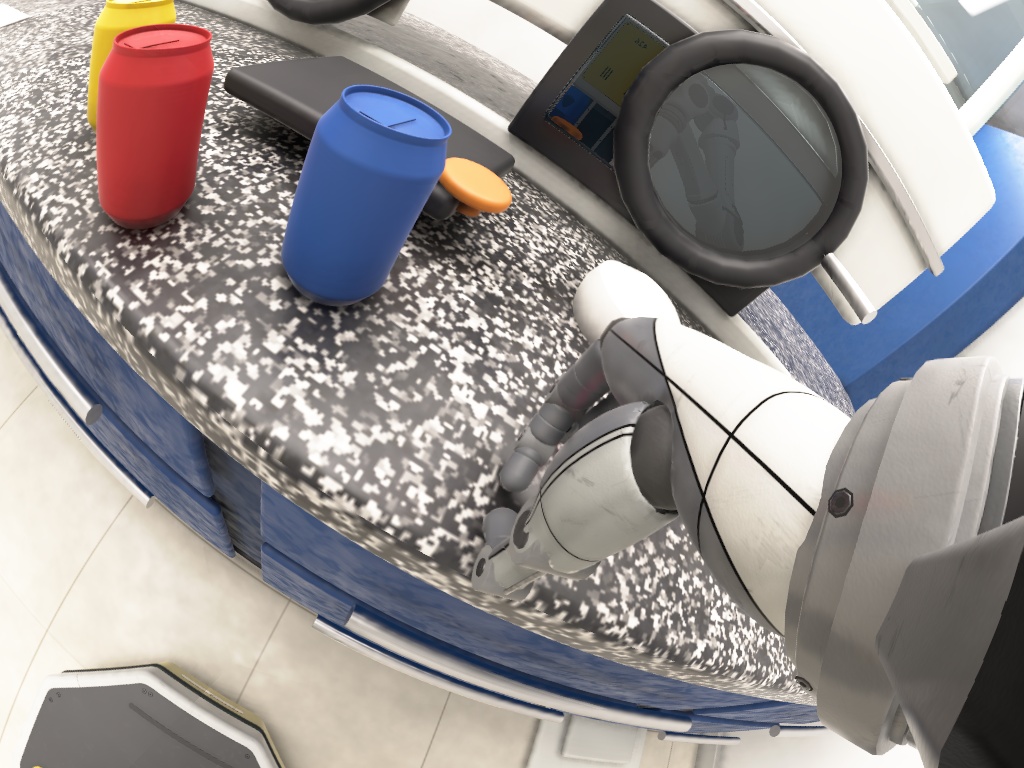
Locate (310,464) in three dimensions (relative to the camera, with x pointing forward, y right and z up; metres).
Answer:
(0.149, -0.081, -0.032)

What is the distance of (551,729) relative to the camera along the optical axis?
845mm

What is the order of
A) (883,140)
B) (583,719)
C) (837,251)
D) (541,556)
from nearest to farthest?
(541,556), (883,140), (837,251), (583,719)

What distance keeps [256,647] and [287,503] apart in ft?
2.44

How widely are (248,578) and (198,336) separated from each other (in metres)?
0.87

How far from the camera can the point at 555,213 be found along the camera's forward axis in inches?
16.41

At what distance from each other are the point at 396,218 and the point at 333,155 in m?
0.04

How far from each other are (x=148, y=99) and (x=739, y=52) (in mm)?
416

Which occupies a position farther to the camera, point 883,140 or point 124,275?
point 883,140

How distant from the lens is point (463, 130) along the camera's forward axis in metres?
0.31

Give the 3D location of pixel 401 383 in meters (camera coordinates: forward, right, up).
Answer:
(0.194, -0.053, 0.000)

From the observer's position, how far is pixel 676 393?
3.24 inches

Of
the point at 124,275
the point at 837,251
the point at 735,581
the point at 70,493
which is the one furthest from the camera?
the point at 70,493

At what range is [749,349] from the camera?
474 mm

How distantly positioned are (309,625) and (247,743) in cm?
37.1

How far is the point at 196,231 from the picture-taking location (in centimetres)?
16.6

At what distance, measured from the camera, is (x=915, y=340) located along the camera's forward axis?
100.7 cm

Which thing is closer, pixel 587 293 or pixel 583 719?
pixel 587 293

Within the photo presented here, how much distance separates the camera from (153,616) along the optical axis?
542 millimetres

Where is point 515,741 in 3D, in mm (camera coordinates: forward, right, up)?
(805, 9, -946)

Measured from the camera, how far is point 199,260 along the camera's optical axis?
16.0 centimetres

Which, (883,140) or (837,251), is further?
(837,251)

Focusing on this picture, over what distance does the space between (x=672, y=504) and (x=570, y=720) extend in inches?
47.69
